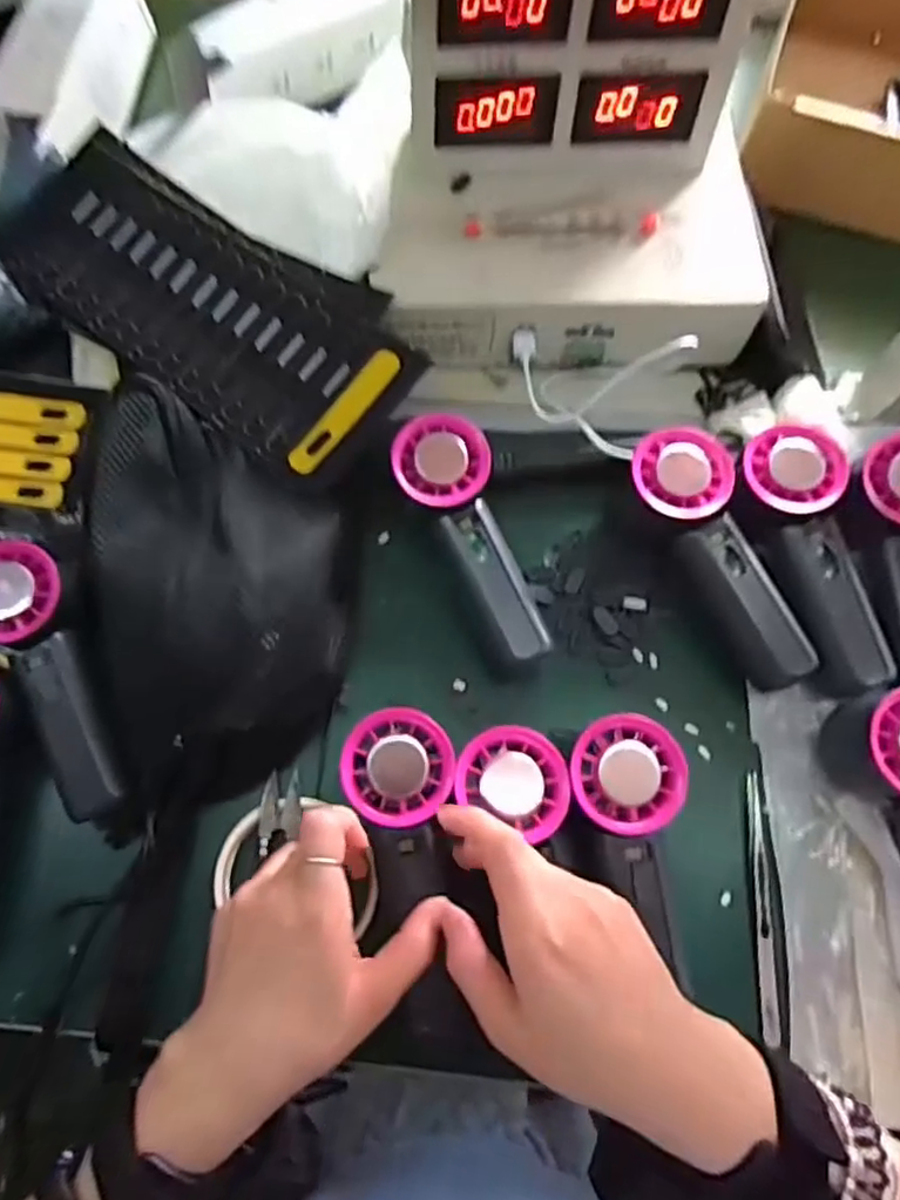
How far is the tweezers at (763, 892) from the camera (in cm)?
38.7
